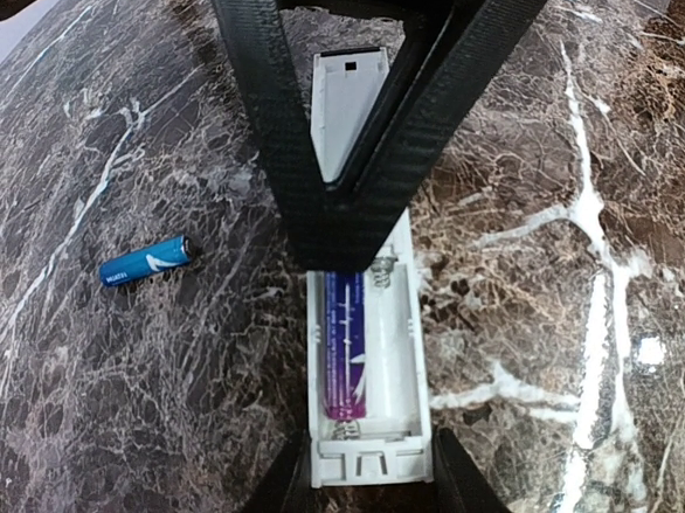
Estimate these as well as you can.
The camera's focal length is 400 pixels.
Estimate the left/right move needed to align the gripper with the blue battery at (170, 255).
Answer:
0.074 metres left.
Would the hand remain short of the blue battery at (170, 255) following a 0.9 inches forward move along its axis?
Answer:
Yes.
